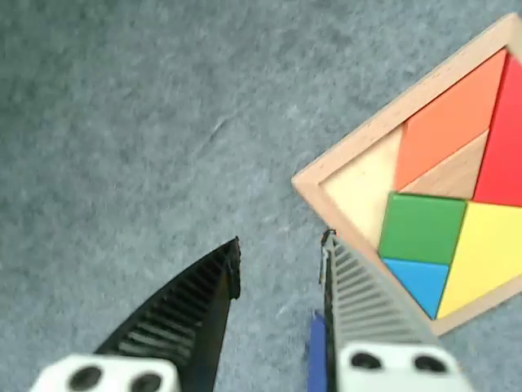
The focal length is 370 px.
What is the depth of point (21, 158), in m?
0.21
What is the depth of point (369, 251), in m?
0.20
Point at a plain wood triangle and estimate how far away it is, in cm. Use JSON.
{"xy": [452, 179], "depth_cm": 17.4}
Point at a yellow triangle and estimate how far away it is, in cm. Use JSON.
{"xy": [488, 259], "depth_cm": 18.5}
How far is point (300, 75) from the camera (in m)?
0.18
